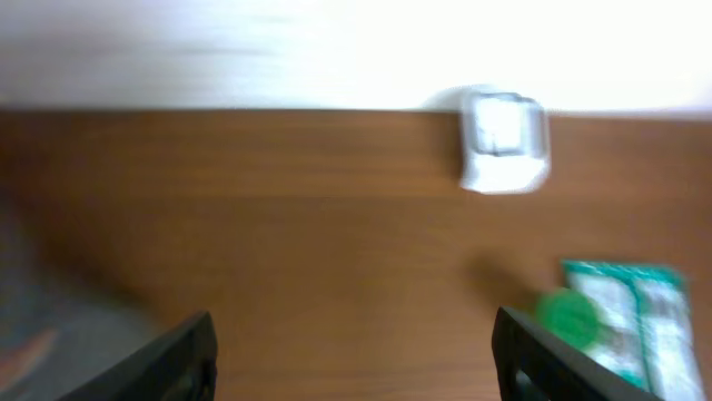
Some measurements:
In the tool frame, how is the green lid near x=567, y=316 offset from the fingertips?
Right by 9.0 inches / down by 8.3 inches / forward by 8.8 inches.
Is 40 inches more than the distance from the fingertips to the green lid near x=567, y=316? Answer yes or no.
Yes.
